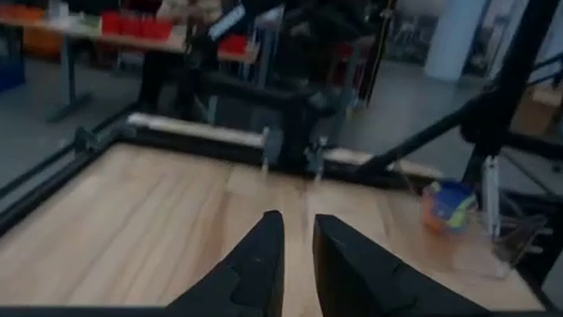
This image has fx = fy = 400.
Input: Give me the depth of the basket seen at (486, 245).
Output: Somewhere near 68.2 centimetres.
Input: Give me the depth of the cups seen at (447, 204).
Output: Somewhere near 64.3 centimetres.
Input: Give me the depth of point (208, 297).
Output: Somewhere near 6.1 centimetres.
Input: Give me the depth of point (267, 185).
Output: Somewhere near 75.2 centimetres.
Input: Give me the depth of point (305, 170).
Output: Somewhere near 81.1 centimetres.
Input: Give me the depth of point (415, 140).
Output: Somewhere near 79.5 centimetres.
